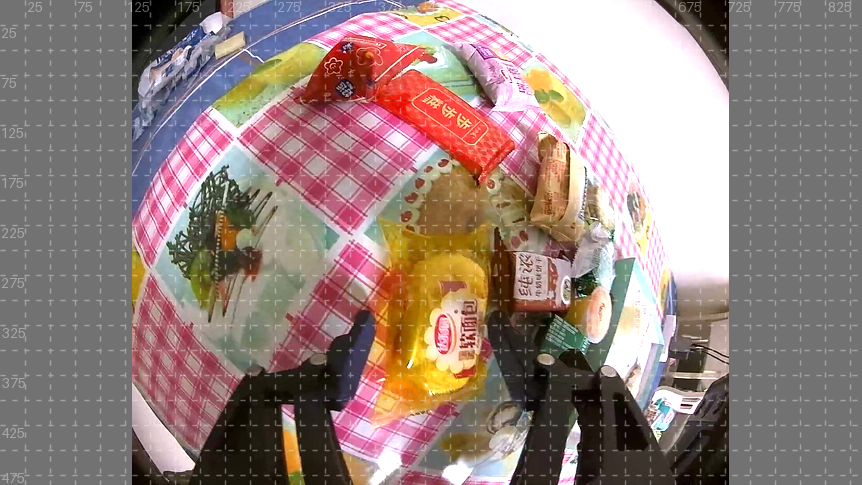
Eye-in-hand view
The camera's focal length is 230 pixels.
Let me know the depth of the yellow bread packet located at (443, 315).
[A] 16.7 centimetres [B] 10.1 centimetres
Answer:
[B]
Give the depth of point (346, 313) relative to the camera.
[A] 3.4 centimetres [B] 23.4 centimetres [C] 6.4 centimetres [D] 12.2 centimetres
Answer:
[D]
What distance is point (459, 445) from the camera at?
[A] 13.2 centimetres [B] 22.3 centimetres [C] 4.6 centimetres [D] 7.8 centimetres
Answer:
[A]
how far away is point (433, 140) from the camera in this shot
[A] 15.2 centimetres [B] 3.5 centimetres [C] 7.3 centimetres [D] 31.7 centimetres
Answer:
[A]
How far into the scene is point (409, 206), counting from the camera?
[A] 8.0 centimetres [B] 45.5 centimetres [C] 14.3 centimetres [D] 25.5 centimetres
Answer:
[C]
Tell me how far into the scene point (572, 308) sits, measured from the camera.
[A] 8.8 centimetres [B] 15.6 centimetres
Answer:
[B]
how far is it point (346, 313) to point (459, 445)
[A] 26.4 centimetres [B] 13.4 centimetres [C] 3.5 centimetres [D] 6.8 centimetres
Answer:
[B]
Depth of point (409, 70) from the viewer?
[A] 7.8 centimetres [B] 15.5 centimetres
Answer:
[B]
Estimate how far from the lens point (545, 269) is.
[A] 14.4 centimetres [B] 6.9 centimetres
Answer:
[A]
